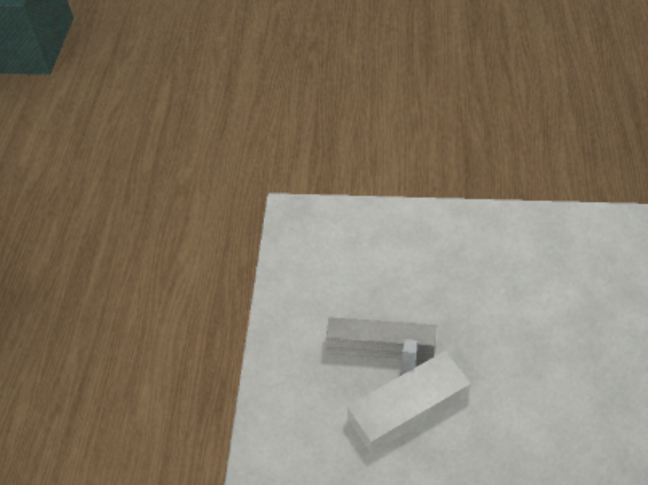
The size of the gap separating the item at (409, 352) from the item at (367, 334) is 7 millimeters.
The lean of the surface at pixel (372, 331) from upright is 89 degrees.
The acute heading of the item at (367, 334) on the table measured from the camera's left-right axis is 7 degrees.
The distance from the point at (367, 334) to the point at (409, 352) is 71 millimeters.
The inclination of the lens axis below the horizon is 51 degrees.
